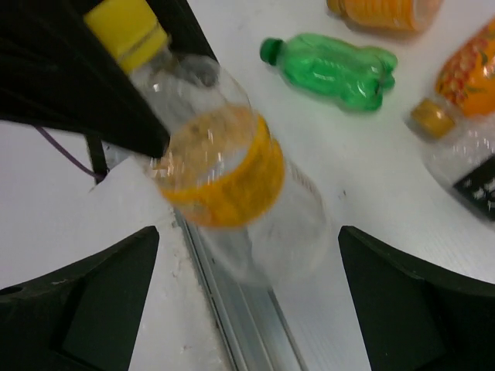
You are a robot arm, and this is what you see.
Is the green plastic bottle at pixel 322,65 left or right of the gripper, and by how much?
I'd say 3.1 inches to the right.

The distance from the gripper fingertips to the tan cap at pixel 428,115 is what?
Roughly 8.5 inches.

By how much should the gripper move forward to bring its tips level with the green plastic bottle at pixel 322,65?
8.9 inches forward.

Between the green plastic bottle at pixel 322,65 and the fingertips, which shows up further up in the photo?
The green plastic bottle at pixel 322,65 is further up in the photo.

